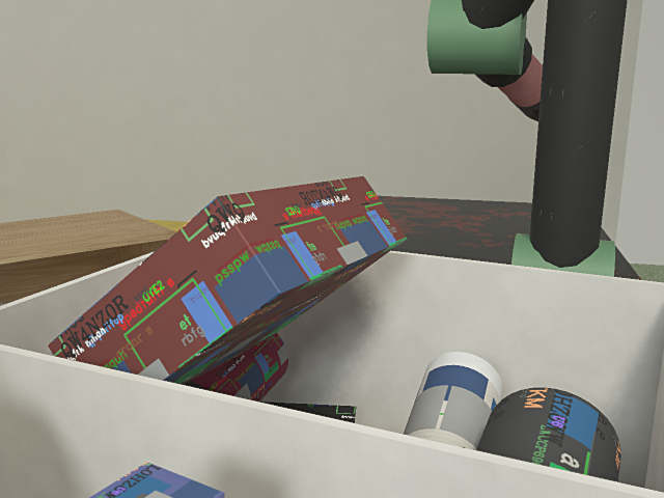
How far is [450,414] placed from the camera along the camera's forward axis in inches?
16.82

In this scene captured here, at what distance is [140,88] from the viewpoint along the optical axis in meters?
2.632

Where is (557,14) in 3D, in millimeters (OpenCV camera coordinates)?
(206, -215, 645)

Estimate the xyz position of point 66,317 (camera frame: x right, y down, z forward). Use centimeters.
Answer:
(-18.7, 4.9, 49.7)

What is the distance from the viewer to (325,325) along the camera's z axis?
0.636 metres

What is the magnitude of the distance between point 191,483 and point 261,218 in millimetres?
163

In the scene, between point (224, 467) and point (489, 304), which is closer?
point (224, 467)

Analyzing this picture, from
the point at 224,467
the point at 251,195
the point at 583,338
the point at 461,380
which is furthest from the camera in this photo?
the point at 583,338

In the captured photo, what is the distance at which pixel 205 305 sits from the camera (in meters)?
0.360

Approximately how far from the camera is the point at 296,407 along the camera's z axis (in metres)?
0.614

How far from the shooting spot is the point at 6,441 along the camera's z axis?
395mm

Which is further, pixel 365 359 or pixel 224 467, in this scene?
pixel 365 359

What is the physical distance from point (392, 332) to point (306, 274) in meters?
0.253

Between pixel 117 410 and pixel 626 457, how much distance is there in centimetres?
39.9

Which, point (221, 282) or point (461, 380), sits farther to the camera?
point (461, 380)

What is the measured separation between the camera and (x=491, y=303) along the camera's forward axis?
56.8cm

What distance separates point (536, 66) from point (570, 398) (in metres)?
0.579

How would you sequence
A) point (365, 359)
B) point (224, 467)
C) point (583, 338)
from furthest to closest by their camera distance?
point (365, 359)
point (583, 338)
point (224, 467)

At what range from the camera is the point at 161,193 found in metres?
2.769

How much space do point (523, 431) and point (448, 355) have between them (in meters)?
0.124

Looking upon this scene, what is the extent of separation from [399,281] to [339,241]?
0.178m

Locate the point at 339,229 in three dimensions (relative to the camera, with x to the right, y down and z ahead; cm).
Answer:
(0.5, -1.2, 44.0)

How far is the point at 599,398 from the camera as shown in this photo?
550 millimetres
